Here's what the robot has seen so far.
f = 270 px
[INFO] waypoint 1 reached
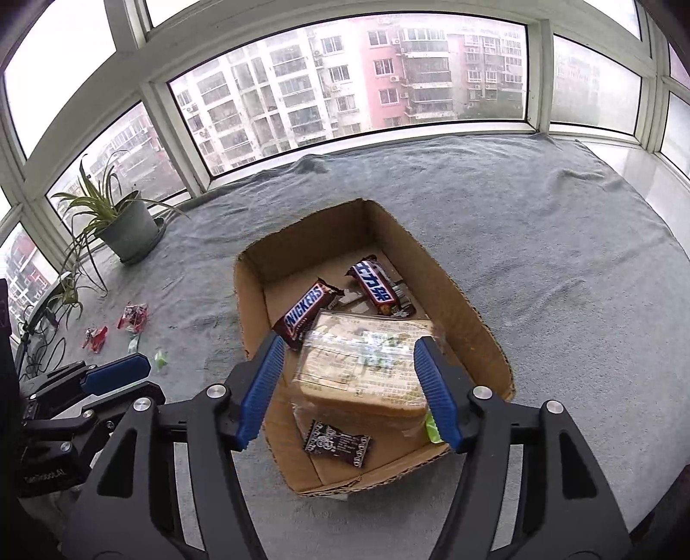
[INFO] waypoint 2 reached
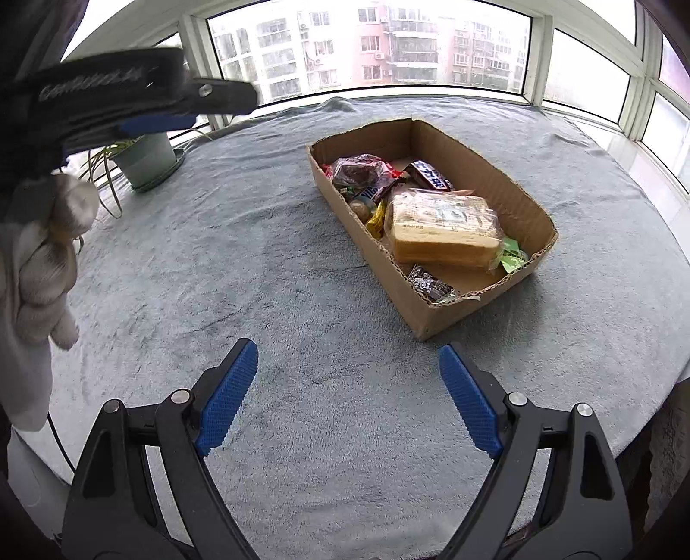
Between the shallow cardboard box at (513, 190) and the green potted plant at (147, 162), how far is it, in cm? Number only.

62.3

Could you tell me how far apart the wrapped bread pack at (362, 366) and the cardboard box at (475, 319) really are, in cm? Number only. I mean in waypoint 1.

9.2

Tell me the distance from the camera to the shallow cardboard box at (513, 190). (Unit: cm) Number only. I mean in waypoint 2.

23.2

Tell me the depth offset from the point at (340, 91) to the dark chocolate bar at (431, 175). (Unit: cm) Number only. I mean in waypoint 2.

-25.1

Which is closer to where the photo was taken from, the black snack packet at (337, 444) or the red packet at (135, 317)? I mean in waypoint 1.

black snack packet

